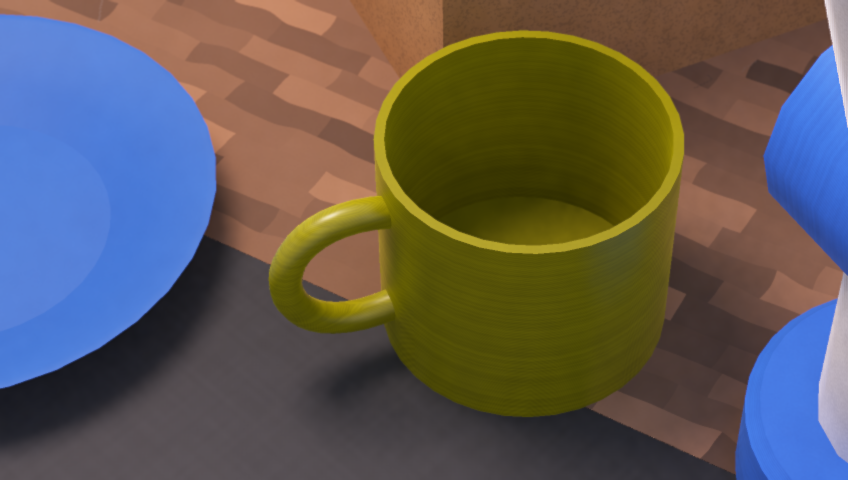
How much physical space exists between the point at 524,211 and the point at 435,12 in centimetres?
7.2

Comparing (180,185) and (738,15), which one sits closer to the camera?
(180,185)

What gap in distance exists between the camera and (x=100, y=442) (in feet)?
2.001

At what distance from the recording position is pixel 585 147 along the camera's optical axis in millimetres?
642

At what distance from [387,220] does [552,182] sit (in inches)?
3.74

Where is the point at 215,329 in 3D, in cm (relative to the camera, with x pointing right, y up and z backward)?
(-6.6, -2.8, -63.8)

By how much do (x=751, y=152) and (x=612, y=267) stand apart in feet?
0.442

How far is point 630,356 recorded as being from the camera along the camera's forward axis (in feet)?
2.007

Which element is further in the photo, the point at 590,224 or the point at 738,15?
the point at 738,15

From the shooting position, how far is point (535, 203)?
0.666m

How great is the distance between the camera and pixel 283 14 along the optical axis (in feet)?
2.411

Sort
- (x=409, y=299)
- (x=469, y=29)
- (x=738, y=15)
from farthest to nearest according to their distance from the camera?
(x=738, y=15) → (x=469, y=29) → (x=409, y=299)

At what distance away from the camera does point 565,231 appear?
0.658 m

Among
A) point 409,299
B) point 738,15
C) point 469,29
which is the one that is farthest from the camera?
point 738,15

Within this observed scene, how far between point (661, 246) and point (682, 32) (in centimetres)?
13.7

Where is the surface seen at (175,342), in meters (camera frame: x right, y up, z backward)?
(-0.079, -0.032, -0.635)

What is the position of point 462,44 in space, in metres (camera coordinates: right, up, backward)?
(0.012, 0.060, -0.612)

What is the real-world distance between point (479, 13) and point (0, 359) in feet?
0.614

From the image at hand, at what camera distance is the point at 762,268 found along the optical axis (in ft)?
2.136

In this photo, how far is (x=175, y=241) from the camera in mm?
638

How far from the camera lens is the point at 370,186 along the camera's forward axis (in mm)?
678

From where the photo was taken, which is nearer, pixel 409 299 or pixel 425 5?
pixel 409 299

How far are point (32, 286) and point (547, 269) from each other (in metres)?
0.181
